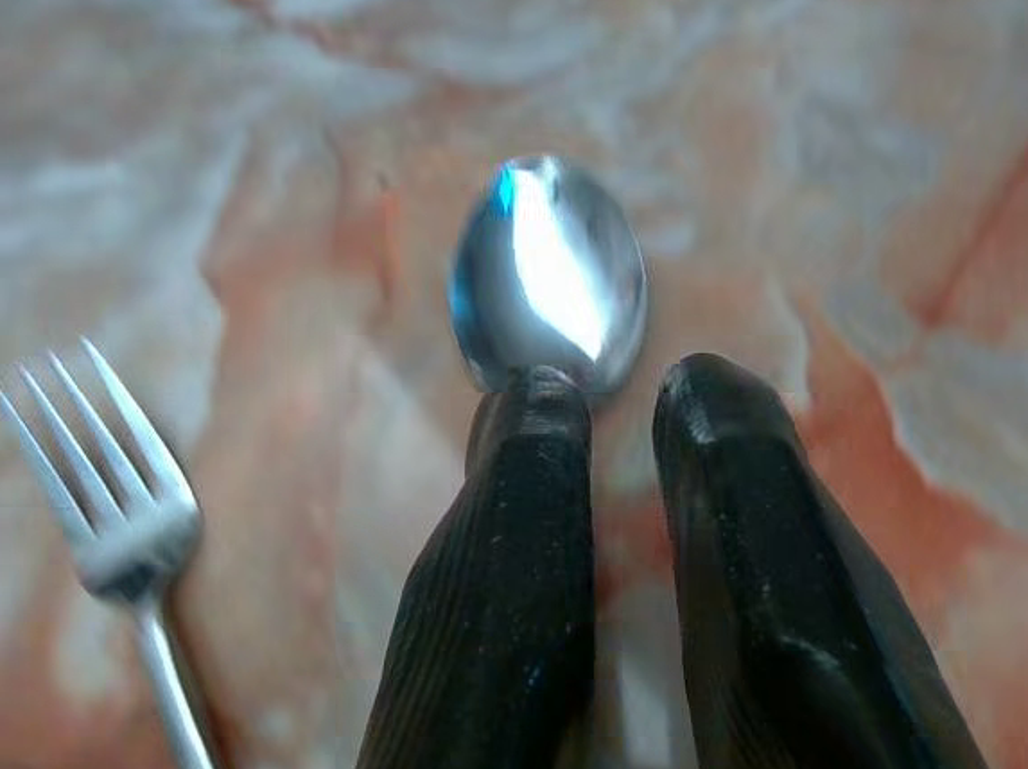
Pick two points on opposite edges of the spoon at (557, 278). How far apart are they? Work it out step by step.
Physical size ≈ 4.5 cm
Opposite edges: (452, 262), (647, 293)
Size in the image = √((647 − 452)² + (293 − 262)²) = 197 px
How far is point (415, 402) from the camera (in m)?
0.15
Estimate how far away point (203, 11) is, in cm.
26.4
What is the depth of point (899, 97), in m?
0.20
